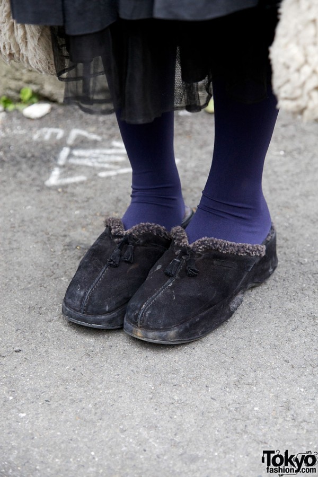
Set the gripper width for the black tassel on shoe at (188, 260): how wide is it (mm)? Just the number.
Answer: 42
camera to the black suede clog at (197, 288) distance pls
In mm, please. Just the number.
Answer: 1016
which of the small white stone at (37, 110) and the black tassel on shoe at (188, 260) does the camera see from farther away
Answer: small white stone
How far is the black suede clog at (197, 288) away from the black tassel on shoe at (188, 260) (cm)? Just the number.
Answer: 3.7
